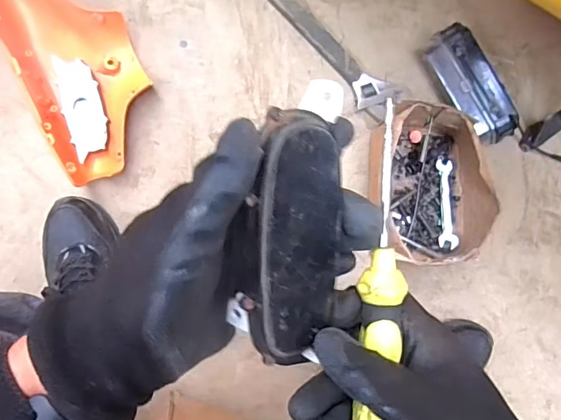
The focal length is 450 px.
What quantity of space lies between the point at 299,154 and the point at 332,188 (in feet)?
0.095

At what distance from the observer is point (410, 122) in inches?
27.47

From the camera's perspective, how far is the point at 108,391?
198 millimetres

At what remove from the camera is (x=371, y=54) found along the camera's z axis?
70.8cm

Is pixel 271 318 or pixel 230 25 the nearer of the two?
pixel 271 318

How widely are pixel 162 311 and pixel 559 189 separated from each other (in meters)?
0.742

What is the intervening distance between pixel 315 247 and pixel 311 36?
541 millimetres

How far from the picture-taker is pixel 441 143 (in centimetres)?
70.7

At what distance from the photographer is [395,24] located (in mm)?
718

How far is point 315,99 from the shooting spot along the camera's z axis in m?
0.227

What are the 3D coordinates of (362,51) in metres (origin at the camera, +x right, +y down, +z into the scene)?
(0.129, -0.248, 0.707)

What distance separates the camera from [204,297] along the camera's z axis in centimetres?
20.6

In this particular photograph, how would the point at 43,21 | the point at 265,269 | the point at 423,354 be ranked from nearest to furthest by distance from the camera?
the point at 265,269
the point at 423,354
the point at 43,21

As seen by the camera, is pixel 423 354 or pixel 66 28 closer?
pixel 423 354

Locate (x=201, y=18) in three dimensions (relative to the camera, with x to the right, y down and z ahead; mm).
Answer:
(-119, -290, 683)

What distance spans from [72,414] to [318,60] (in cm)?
62.1

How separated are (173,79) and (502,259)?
0.577m

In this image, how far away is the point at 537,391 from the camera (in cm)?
69.6

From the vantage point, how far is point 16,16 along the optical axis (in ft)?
1.952

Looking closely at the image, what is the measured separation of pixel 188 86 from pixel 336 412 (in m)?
0.534

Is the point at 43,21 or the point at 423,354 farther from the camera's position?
the point at 43,21

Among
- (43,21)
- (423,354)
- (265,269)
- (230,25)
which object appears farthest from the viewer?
(230,25)

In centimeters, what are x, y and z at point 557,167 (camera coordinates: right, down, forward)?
(44.9, -6.9, 73.0)
